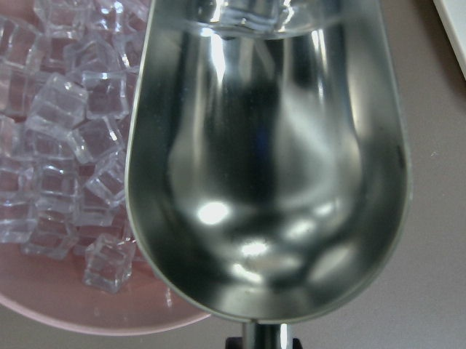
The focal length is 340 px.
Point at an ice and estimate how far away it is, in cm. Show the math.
Pixel: (109, 256)
Edge pixels: (85, 255), (131, 270)
Size in the image = √((131 - 85)² + (270 - 255)²) = 48 px
Actual size ≈ 2.7 cm
Depth = focal length · actual size / size in the image = 340 · 2.7 / 48 = 19.1 cm
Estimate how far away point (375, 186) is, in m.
0.134
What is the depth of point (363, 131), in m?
0.136
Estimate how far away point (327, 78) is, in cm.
13.8
